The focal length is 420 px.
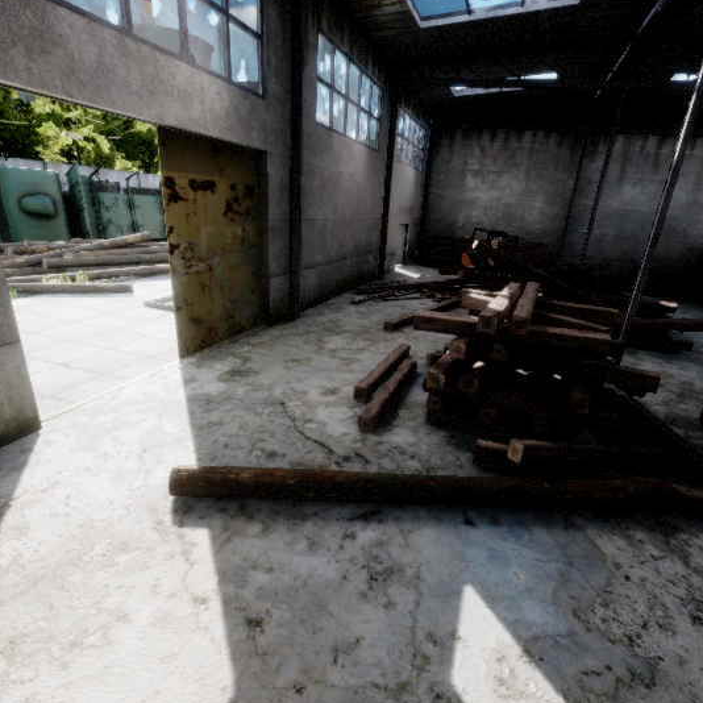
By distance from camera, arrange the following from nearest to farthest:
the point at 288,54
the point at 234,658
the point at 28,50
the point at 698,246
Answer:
the point at 234,658 → the point at 28,50 → the point at 288,54 → the point at 698,246

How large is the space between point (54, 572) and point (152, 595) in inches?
35.1

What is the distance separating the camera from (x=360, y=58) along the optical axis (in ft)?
43.1

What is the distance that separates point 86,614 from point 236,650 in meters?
1.21

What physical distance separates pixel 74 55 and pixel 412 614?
7052mm

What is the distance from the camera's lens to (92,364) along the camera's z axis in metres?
8.03

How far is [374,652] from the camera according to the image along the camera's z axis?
296 cm

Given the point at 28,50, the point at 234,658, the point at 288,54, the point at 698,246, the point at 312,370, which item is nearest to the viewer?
the point at 234,658

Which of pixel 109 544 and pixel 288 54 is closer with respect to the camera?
pixel 109 544

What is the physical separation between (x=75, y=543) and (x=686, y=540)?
19.7 ft

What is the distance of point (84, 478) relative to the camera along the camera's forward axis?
186 inches

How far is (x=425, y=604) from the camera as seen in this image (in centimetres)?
334

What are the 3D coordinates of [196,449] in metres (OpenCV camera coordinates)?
(-1.92, 1.24, 5.35)

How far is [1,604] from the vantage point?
3.26 metres

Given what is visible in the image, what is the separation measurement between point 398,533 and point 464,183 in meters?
23.4

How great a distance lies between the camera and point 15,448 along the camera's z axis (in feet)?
17.1

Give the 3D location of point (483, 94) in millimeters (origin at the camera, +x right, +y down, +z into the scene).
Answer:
(6277, -12028, 20010)

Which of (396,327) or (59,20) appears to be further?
(396,327)

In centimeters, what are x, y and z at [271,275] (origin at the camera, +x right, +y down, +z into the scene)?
(-187, -179, 1034)

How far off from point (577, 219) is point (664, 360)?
14.9 m

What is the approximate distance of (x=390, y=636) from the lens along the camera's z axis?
121 inches

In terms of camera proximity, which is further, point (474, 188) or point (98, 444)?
point (474, 188)

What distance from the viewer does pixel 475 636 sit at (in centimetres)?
308
